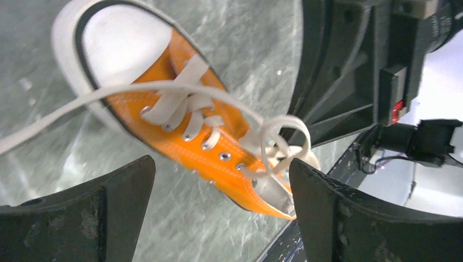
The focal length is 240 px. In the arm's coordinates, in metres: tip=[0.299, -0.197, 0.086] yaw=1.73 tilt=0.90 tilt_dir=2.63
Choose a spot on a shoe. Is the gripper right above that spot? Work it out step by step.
Shoe: at (142, 77)
Spot straight below the gripper: (192, 146)
Error right in the picture: about -0.035 m
Error up in the picture: about 0.051 m
Picture right, in the arm's axes = (cos(yaw), sin(yaw)) = (cos(1.73), sin(1.73)) = (-0.159, 0.987)
Picture up, in the arm's axes = (-sin(yaw), cos(yaw)) = (-0.987, -0.159)
Move = error right * picture right + error up * picture up = -0.035 * (-0.159, 0.987) + 0.051 * (-0.987, -0.159) = (-0.045, -0.043) m
Target = tip + move = (0.299, -0.197) + (-0.045, -0.043) = (0.254, -0.240) m
Length of the move = sqrt((-0.045)^2 + (-0.043)^2) = 0.062 m
Lined up (within 0.02 m)? 0.062 >= 0.02, so no
